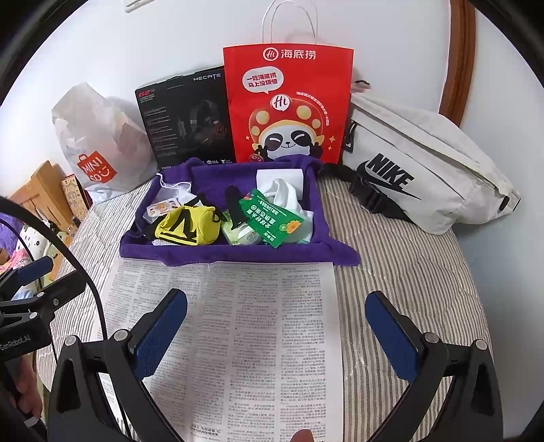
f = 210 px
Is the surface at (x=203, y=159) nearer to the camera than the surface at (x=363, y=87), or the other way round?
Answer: surface at (x=363, y=87)
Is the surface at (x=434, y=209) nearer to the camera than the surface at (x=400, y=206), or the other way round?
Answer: surface at (x=434, y=209)
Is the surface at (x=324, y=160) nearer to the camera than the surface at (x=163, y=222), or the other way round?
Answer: surface at (x=163, y=222)
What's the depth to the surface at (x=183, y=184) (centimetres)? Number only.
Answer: 38.7
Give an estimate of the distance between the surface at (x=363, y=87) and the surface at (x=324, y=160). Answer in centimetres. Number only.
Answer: 19.3
